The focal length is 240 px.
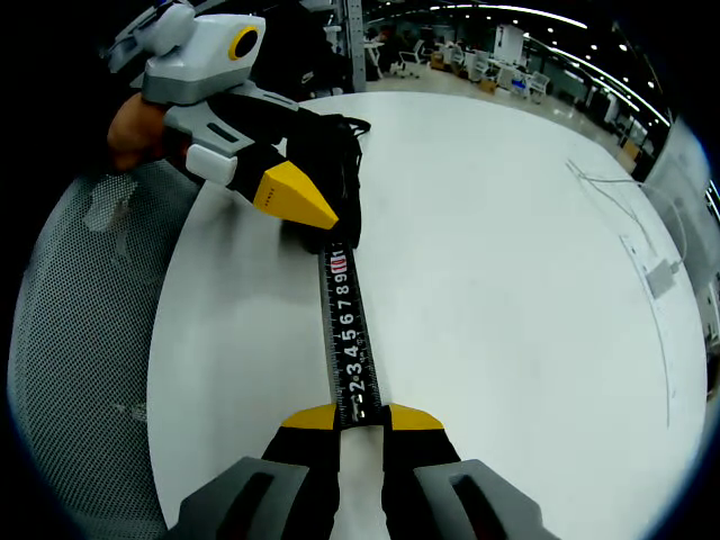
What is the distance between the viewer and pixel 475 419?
113 millimetres

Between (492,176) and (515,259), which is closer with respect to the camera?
(515,259)

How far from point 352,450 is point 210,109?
0.252 m

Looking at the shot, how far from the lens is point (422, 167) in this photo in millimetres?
216

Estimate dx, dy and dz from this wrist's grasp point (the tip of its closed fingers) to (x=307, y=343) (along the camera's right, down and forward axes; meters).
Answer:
(-0.038, -0.026, 0.015)

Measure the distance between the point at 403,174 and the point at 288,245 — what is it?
5.02 inches

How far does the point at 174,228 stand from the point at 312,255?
0.667 ft

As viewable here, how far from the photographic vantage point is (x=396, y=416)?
0.090 meters

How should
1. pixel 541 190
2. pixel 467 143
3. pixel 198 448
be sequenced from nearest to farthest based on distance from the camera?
pixel 198 448, pixel 541 190, pixel 467 143

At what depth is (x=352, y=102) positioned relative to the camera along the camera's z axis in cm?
35.0

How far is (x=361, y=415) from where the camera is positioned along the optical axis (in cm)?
10.1

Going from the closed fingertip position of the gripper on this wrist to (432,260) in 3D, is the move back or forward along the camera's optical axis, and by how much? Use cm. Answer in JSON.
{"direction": "forward", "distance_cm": 3.9}

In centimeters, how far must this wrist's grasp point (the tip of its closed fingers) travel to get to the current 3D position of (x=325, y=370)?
3.0

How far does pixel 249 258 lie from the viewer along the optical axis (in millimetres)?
177

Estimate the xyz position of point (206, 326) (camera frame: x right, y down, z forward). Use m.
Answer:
(-0.116, 0.030, 0.147)

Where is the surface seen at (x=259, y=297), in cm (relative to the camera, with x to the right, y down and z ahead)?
(-7.4, 0.8, 15.8)

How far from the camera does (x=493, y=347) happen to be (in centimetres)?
13.3

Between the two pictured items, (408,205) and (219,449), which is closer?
(219,449)

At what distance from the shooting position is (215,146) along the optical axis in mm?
104

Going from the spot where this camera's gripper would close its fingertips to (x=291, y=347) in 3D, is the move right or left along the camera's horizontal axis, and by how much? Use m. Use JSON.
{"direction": "left", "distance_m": 0.049}

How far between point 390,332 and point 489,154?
0.256 m

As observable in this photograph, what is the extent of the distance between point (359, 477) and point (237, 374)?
97 mm

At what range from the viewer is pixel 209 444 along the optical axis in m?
0.105

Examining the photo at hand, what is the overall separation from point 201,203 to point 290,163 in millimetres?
178

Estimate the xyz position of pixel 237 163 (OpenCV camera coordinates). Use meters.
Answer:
(-0.076, -0.074, 0.116)

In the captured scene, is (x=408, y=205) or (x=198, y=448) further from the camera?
(x=408, y=205)

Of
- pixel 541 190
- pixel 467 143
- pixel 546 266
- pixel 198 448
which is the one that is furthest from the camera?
pixel 467 143
